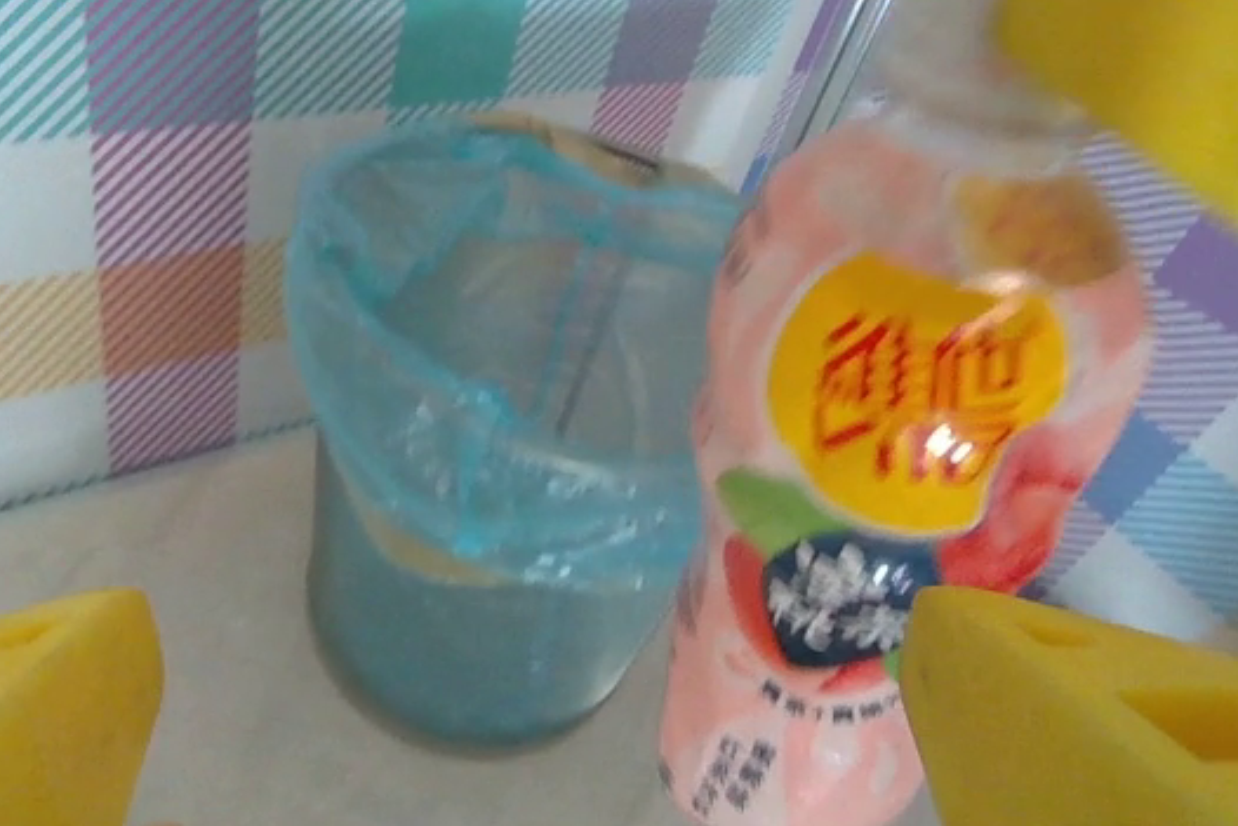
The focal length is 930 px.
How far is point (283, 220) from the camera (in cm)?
58.5
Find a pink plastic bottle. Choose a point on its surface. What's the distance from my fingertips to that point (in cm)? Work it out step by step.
Where the fingertips would meet: at (531, 637), depth ≈ 9.3 cm
Pink plastic bottle: at (930, 314), depth ≈ 12.5 cm
Ahead = object depth - fingertip depth = 12.5 - 9.3 = 3.2 cm
Right of the fingertips ≈ 5.4 cm
Down from the fingertips ≈ -3.2 cm
Distance = sqrt(ahead^2 + right^2 + down^2) = sqrt(3.2^2 + 5.4^2 + (-3.2)^2) = 7.0 cm
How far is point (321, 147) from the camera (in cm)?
56.6
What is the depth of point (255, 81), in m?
0.513
